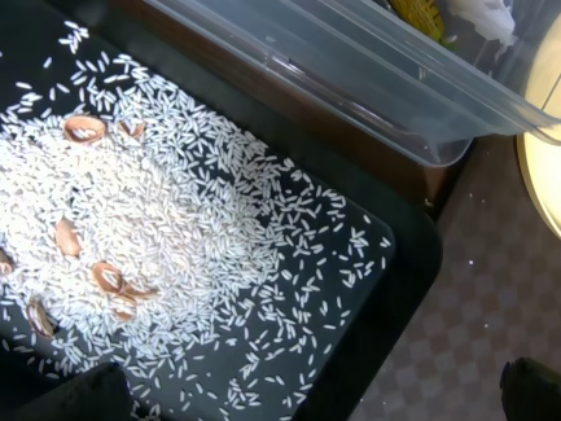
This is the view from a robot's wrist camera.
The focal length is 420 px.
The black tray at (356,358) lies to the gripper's right.
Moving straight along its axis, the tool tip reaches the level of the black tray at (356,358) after 4.3 inches.
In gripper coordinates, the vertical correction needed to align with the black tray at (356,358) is 3.7 inches down.
